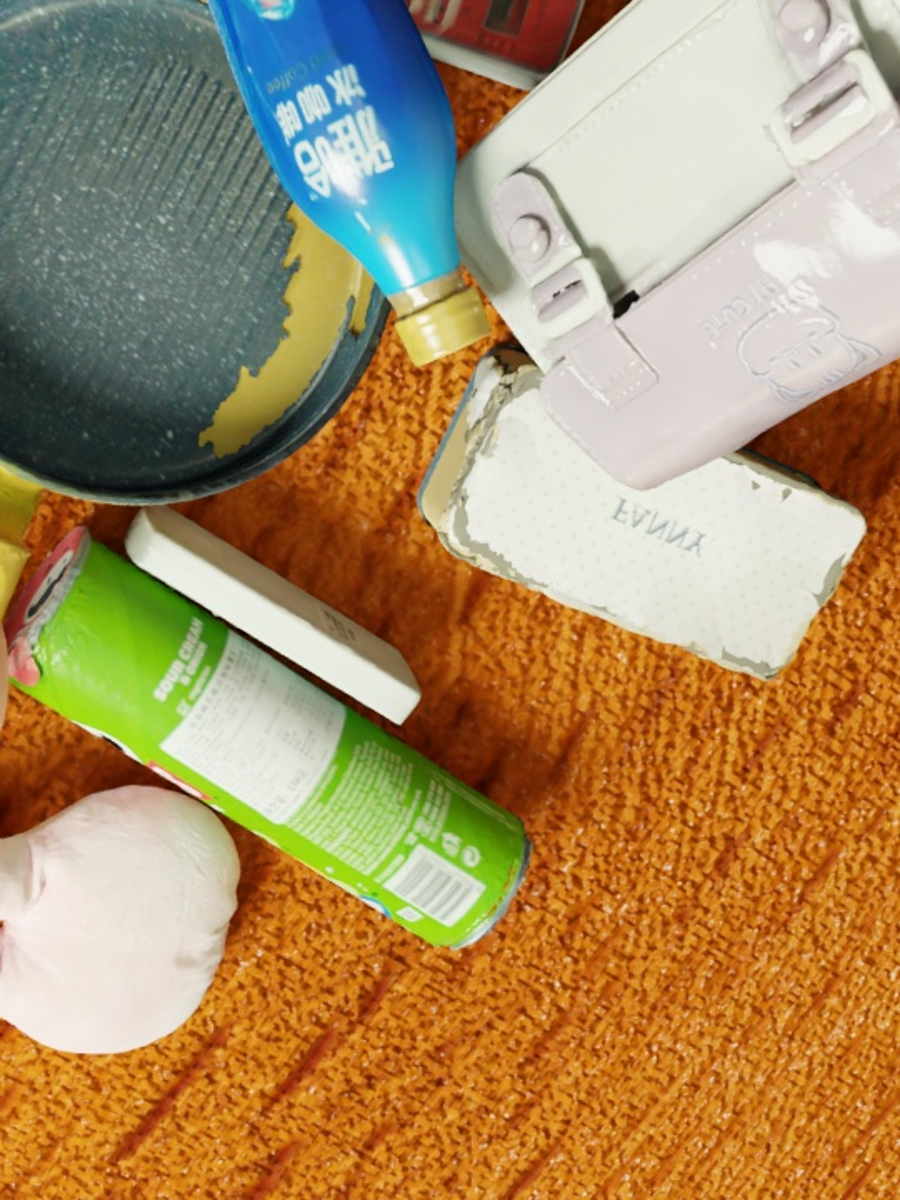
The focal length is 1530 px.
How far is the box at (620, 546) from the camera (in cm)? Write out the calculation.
Edges: (444, 433), (823, 603)
True size across the view ≈ 17.2 cm
Apparent size = √((823 − 444)² + (603 − 433)²) = 415 px
Distance from the camera = focal length × true size ÷ apparent size = 1530 × 17.2 ÷ 415 = 63.4 cm
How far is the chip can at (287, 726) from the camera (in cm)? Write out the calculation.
Edges: (21, 589), (507, 909)
True size across the view ≈ 24.4 cm
Apparent size = √((507 − 21)² + (909 − 589)²) = 582 px
Distance from the camera = focal length × true size ÷ apparent size = 1530 × 24.4 ÷ 582 = 64.1 cm
